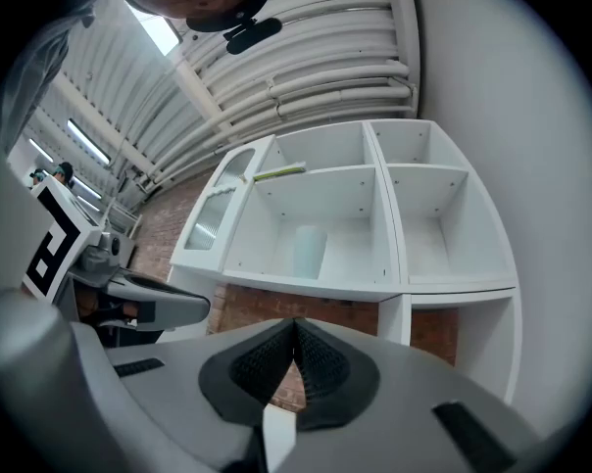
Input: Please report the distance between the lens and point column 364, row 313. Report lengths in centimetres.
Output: Roughly 45.0 centimetres
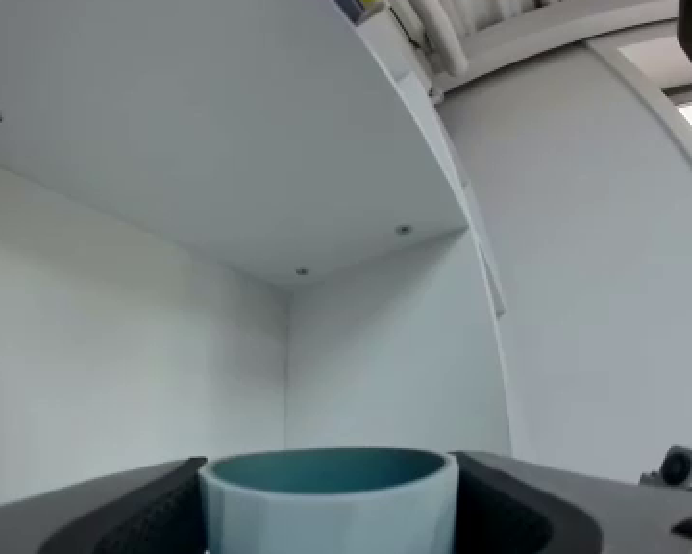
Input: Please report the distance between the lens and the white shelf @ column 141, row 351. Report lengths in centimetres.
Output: Roughly 20.4 centimetres
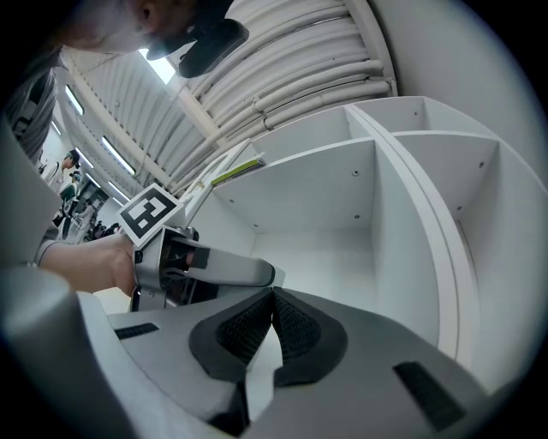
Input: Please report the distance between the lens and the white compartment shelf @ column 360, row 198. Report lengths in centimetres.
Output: Roughly 23.9 centimetres
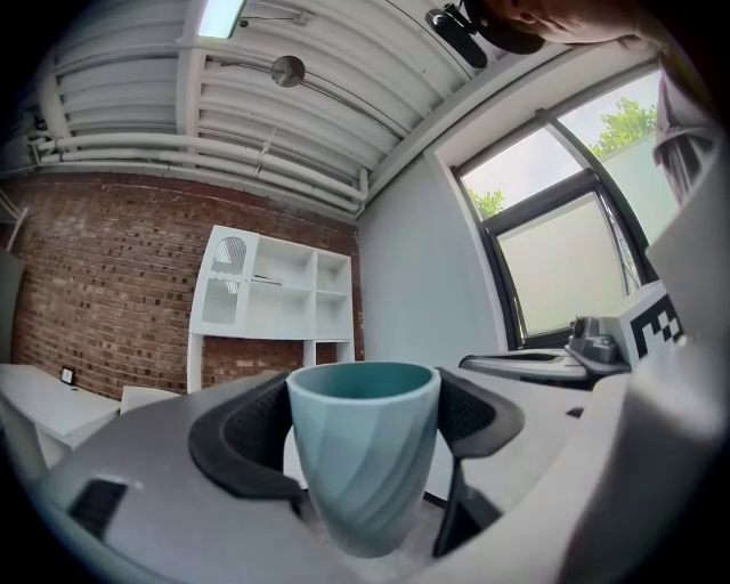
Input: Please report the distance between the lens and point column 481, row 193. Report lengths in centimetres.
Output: Roughly 115.5 centimetres
